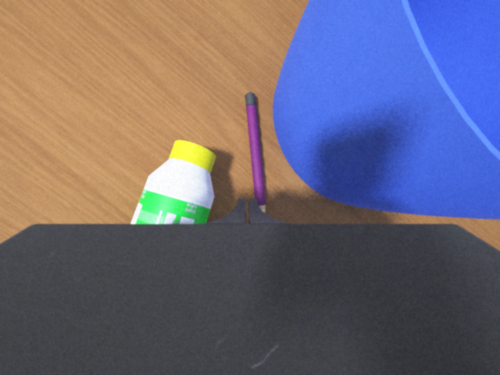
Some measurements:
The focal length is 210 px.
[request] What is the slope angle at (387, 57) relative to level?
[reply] about 90°
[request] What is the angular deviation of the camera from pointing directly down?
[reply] about 14°
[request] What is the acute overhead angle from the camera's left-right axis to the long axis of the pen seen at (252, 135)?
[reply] about 84°
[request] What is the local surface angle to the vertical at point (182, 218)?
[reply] about 69°
